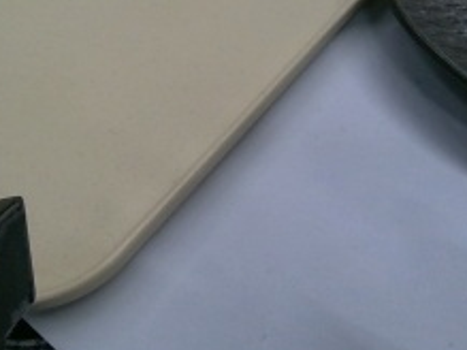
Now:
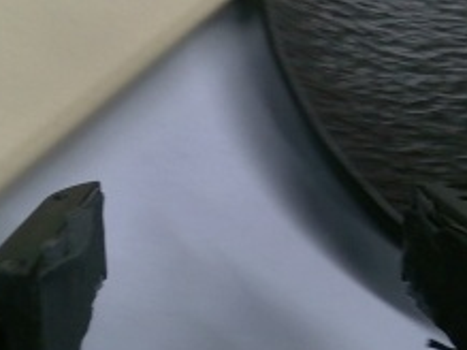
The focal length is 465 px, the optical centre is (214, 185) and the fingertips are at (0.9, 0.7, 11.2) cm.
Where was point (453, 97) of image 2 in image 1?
out of view
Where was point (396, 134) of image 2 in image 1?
out of view
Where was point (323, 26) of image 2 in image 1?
[449, 2]
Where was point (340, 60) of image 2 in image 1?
out of view
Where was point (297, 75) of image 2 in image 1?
[433, 40]
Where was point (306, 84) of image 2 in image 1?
[442, 44]
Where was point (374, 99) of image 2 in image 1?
out of view
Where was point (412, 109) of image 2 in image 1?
out of view
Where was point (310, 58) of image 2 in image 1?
[442, 27]
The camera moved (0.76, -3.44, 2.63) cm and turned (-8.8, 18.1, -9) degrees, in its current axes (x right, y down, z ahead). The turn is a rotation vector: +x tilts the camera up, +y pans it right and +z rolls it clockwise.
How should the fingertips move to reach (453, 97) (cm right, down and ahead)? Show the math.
Match in image 1: out of view, so can't triangulate
Depth ~ 18.2 cm
Right of the camera = (x - centre x) * depth / focal length = (453 - 214) * 18.2 / 465 = 9.4 cm
Down from the camera = (y - centre y) * depth / focal length = (97 - 185) * 18.2 / 465 = -3.4 cm
Offset = (right, down, depth) - fingertips = (9.4, -3.4, 18.2) - (0.9, 0.7, 11.2) = (8.5, -4.1, 7.0) cm
Would the fingertips close on that exact spot? no
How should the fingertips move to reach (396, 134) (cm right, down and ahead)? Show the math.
Match in image 1: out of view, so can't triangulate
Depth ~ 16.0 cm
Right of the camera = (x - centre x) * depth / focal length = (396 - 214) * 16.0 / 465 = 6.3 cm
Down from the camera = (y - centre y) * depth / focal length = (134 - 185) * 16.0 / 465 = -1.8 cm
Offset = (right, down, depth) - fingertips = (6.3, -1.8, 16.0) - (0.9, 0.7, 11.2) = (5.4, -2.5, 4.8) cm
Would the fingertips close on that exact spot? no
